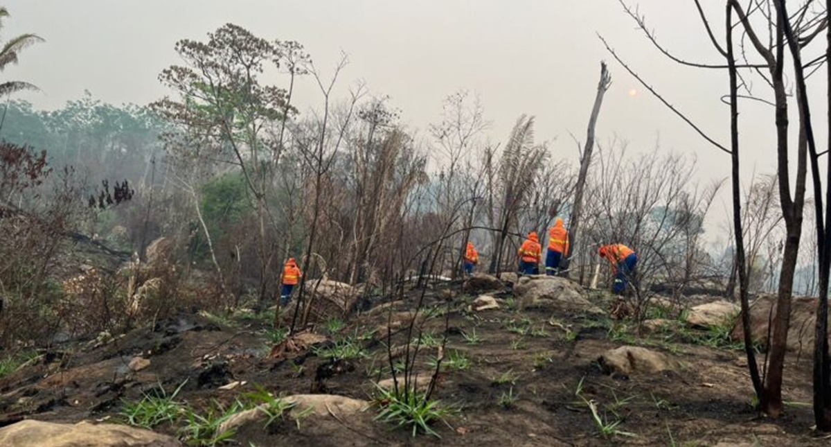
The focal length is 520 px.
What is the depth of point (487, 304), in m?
7.05
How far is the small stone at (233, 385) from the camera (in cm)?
371.3
